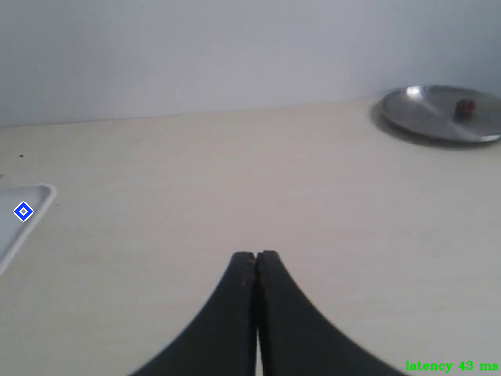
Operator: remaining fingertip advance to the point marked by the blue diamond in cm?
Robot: The point marked by the blue diamond: 30.6 centimeters.
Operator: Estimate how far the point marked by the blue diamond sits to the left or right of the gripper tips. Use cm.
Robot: 25.7 centimeters left or so.
